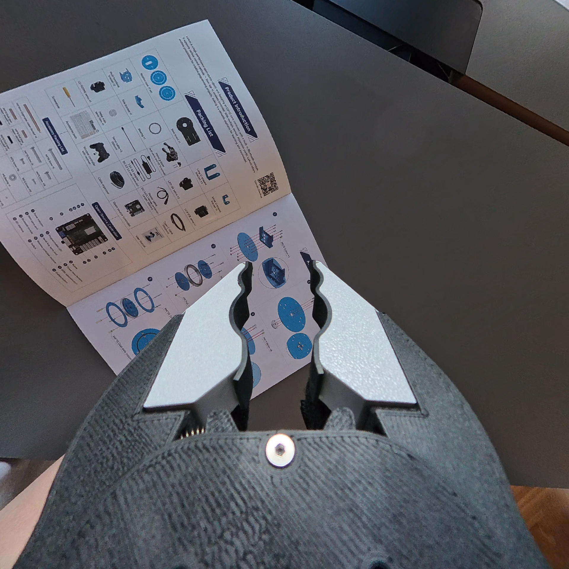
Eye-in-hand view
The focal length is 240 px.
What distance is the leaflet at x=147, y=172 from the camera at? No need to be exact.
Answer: The picture puts the leaflet at x=147, y=172 at a depth of 25 centimetres.
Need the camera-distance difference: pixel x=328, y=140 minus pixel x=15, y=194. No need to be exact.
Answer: The offset in depth of pixel x=328, y=140 relative to pixel x=15, y=194 is 7 centimetres.
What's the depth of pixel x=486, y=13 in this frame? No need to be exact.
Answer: As far as I can tell, pixel x=486, y=13 is 33 centimetres from the camera.
